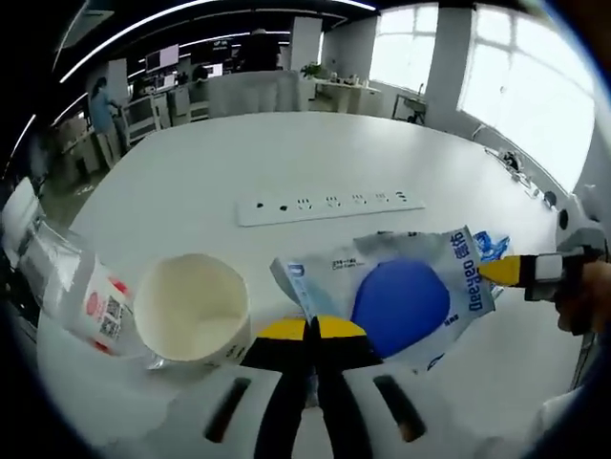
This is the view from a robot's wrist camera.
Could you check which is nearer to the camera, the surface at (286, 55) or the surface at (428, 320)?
the surface at (428, 320)

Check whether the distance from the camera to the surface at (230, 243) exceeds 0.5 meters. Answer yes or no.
no

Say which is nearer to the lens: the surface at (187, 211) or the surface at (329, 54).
the surface at (187, 211)

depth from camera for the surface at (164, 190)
0.285 meters

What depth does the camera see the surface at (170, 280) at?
0.102 meters

